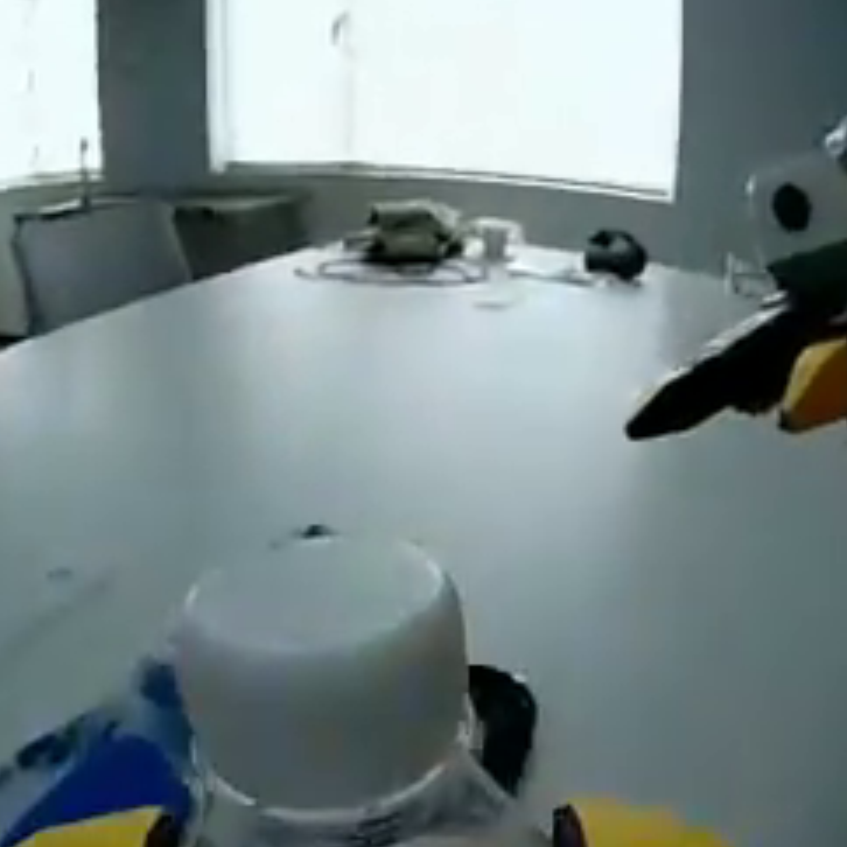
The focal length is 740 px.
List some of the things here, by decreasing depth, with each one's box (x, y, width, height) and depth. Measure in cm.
1. office chair: [172, 192, 140, 88]; 230.0 cm
2. black round object: [581, 228, 67, 56]; 151.8 cm
3. office chair: [10, 200, 182, 132]; 140.3 cm
4. black round object: [469, 665, 70, 129]; 37.5 cm

